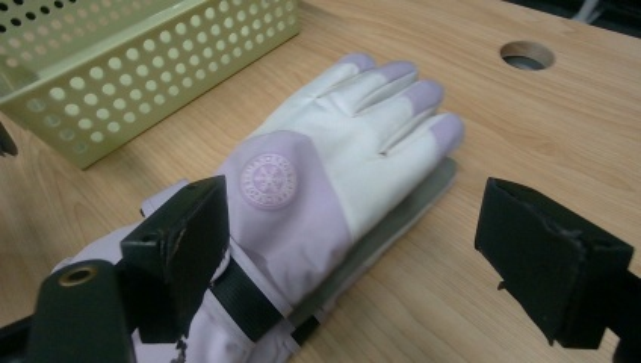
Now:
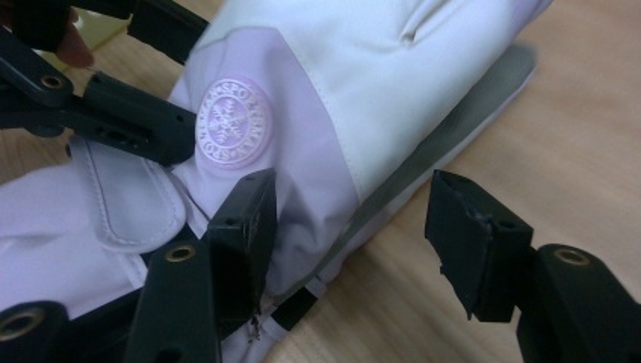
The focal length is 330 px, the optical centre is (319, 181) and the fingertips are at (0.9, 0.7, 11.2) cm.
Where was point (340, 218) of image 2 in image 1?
[339, 252]
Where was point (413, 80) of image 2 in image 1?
[385, 176]
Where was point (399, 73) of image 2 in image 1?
[377, 171]
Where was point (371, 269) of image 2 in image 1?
[353, 306]
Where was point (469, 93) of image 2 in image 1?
[417, 187]
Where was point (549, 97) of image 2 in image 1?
[469, 188]
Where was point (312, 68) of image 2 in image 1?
[327, 163]
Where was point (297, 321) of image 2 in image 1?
[303, 342]
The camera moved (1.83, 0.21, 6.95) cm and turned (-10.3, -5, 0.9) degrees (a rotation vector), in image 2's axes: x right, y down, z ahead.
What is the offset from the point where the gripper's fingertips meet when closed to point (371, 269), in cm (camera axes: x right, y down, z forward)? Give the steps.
In image 1: (353, 306)
Lens distortion: small
With the camera's turn undone = (353, 306) rotated by (10.3, 5, -0.9) degrees = (382, 242)
Disparity in y = 242 - 269 = -27 px
Pixels from centre = 242 - 181 = 61 px
Depth = (focal length × move down - pixels from centre × move ahead) / disparity = (330 × 0.21 - 61 × 6.95) / (-27) = (69.3 - 423.95) / (-27) = -354.65 / (-27) = 13.1 cm
Right of the camera = (x - centre x) × depth / focal length = (371 - 319) × 13.1 / 330 = 2.1 cm
Down from the camera = (y - centre y) × depth / focal length = (269 - 181) × 13.1 / 330 = 3.5 cm
Offset = (right, down, depth) - fingertips = (2.1, 3.5, 13.1) - (0.9, 0.7, 11.2) = (1.2, 2.8, 1.9) cm
Between the fingers? no
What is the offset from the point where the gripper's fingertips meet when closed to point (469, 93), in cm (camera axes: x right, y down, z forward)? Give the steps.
In image 1: (417, 187)
Lens distortion: small
With the camera's turn undone = (417, 187) rotated by (10.3, 5, -0.9) degrees = (451, 125)
Disparity in y = 125 - 93 = 32 px
Pixels from centre = 125 - 181 = -56 px
Depth = (focal length × move down - pixels from centre × move ahead) / disparity = (330 × 0.21 - (-56) × 6.95) / 32 = (69.3 - (-389.2)) / 32 = 458.5 / 32 = 14.3 cm
Right of the camera = (x - centre x) × depth / focal length = (469 - 319) × 14.3 / 330 = 6.5 cm
Down from the camera = (y - centre y) × depth / focal length = (93 - 181) × 14.3 / 330 = -3.8 cm
Offset = (right, down, depth) - fingertips = (6.5, -3.8, 14.3) - (0.9, 0.7, 11.2) = (5.6, -4.5, 3.1) cm
Between the fingers? no
